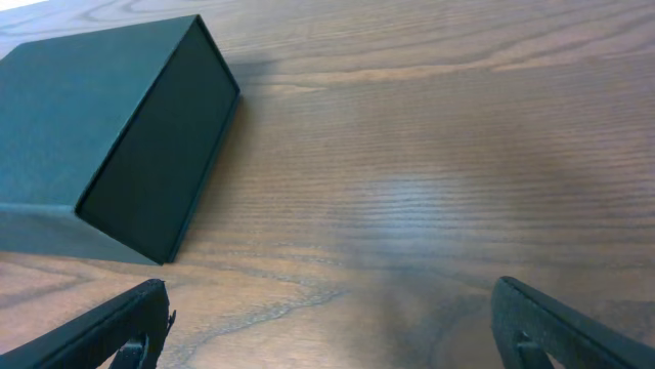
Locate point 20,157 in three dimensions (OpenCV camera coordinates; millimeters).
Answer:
(-187, -16, 203)

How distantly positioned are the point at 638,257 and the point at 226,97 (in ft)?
1.019

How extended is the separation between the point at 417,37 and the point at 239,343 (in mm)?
295

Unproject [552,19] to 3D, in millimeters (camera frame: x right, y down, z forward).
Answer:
(196, -140, 283)

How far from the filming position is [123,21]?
0.490 meters

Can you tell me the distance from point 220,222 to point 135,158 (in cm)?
7.3

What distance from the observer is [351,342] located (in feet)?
0.596

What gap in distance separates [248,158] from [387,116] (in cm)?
11.9

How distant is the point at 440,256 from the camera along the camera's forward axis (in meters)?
0.196

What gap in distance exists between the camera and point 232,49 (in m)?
0.375

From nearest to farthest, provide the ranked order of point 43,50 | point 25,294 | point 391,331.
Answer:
point 391,331 < point 25,294 < point 43,50

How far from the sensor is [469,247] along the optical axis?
195mm

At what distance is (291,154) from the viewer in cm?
26.8

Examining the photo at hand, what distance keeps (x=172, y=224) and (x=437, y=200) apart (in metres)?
0.184

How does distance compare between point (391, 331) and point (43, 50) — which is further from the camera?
point (43, 50)

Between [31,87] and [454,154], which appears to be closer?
[454,154]

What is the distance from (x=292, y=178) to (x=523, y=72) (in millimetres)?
200

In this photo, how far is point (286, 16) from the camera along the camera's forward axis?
38.9cm

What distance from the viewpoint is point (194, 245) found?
0.790 feet

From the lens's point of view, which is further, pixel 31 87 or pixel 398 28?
pixel 398 28

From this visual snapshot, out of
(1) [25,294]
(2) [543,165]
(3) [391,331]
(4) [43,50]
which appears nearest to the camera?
(3) [391,331]

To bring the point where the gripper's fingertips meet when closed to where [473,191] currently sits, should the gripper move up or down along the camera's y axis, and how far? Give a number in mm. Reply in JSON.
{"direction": "up", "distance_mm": 30}

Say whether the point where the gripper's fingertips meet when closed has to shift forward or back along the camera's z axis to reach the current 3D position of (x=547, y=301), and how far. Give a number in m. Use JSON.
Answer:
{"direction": "back", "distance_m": 0.019}

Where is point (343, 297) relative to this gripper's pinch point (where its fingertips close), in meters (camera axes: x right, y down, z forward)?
(0.011, 0.033, 0.101)

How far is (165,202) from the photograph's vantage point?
0.749ft

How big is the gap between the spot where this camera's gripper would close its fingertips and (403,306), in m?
0.107

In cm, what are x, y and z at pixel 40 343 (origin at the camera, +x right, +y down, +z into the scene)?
(-5.2, 2.9, 6.0)
